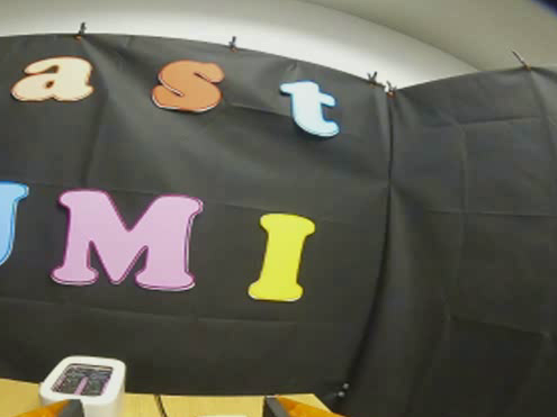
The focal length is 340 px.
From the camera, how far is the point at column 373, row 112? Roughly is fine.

about 44 in

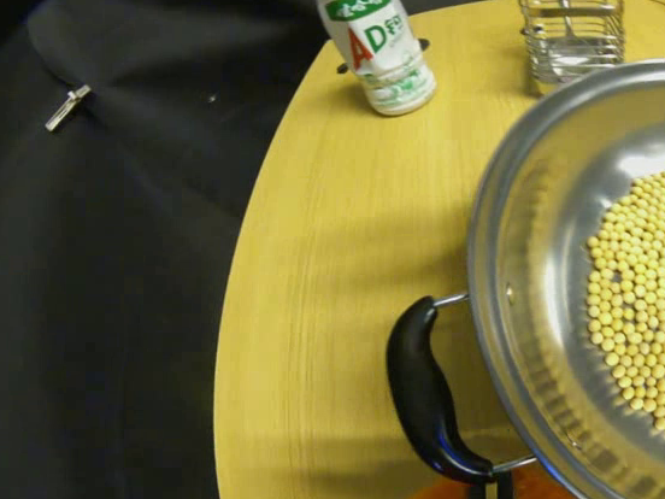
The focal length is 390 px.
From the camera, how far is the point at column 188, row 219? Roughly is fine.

about 27 in

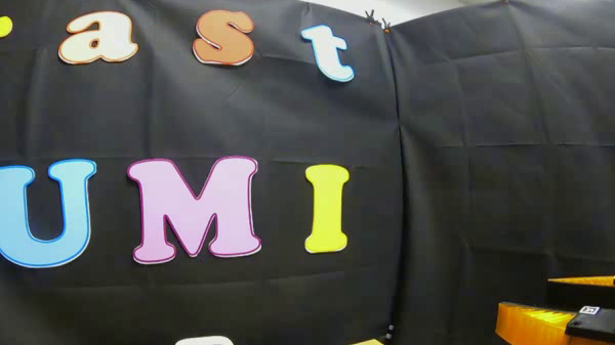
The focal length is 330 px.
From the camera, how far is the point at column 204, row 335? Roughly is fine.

about 33 in

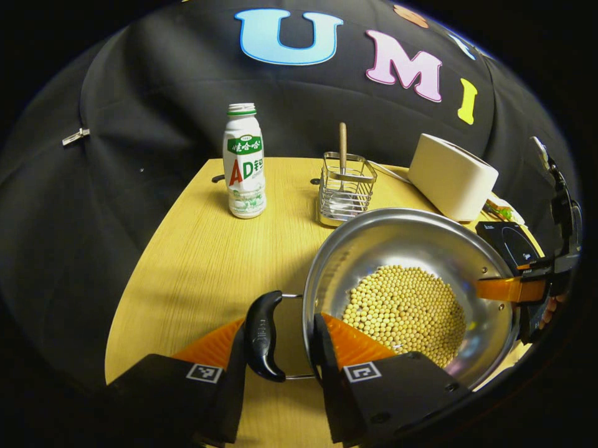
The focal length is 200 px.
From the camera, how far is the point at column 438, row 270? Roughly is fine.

about 9 in

